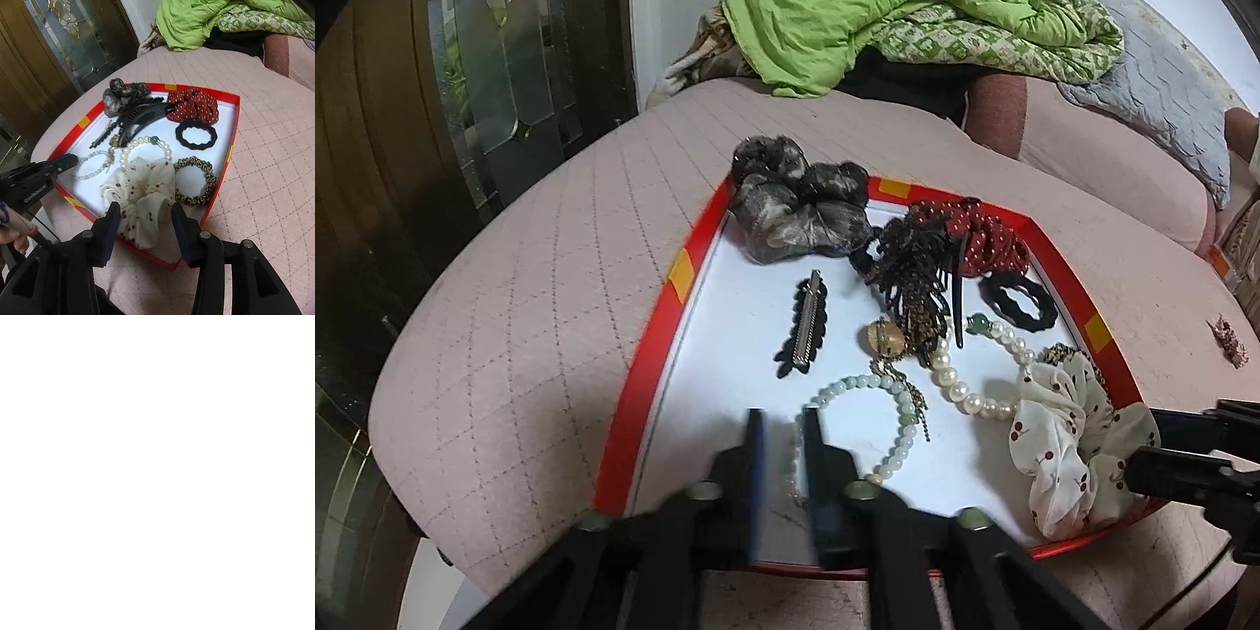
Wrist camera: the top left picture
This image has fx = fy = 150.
### How far is it from the spot at (121, 263) over to the leopard scrunchie at (196, 179)? Round it.
13 cm

### Which lies at a shorter distance from the camera: the spot at (237, 139) or the leopard scrunchie at (196, 179)?
the leopard scrunchie at (196, 179)

### Report the point-to-point distance between the spot at (235, 234) and the red dotted scrunchie at (192, 104). Round it.
18 cm

### Is the white cherry-print scrunchie at (140, 186) further back in the scene than the red dotted scrunchie at (192, 104)?
no

### Give me the depth of the spot at (186, 62). Round it.
41 cm

### Distance of the spot at (121, 263) from the lens? Round it.
13 cm

### how far apart the spot at (149, 103) and the white cherry-print scrunchie at (140, 186)
Round it.
13 cm

